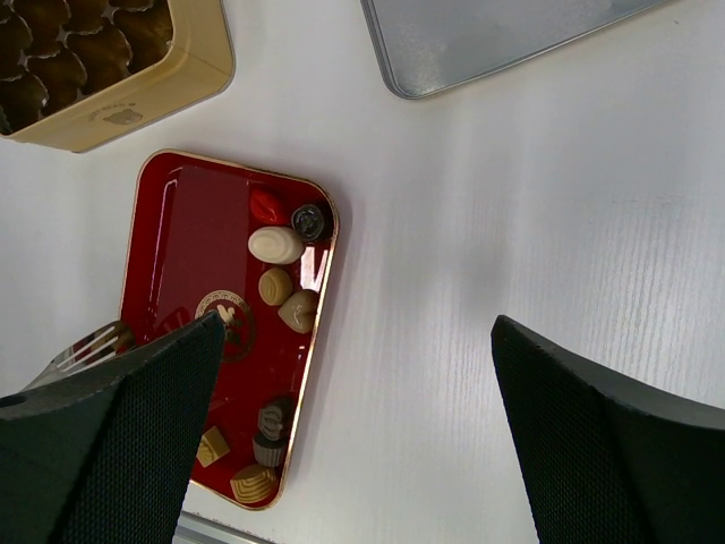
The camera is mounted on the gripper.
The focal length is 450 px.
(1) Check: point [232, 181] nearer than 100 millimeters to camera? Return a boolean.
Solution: false
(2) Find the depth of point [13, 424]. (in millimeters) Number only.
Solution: 62
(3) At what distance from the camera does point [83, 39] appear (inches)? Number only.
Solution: 11.7
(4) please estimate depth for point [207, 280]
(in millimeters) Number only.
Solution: 335
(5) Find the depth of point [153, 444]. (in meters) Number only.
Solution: 0.102
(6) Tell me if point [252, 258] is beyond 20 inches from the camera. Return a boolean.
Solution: false
